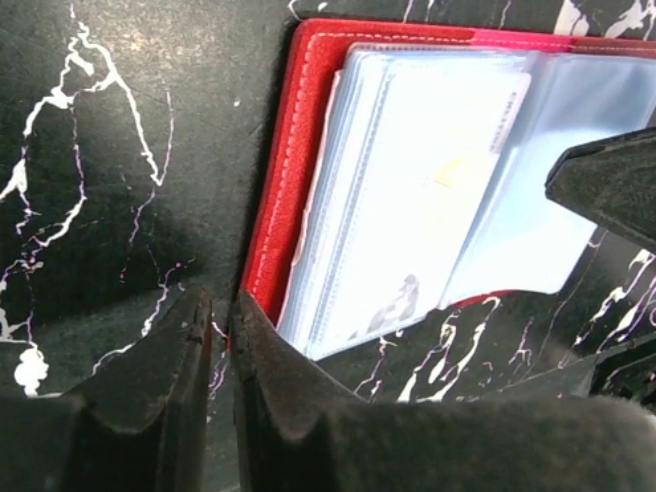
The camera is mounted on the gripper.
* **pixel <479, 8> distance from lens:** 162 mm
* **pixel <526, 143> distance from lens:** 193 mm
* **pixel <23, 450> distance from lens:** 30 mm
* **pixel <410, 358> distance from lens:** 254 mm
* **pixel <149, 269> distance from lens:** 145 mm
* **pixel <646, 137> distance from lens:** 162 mm
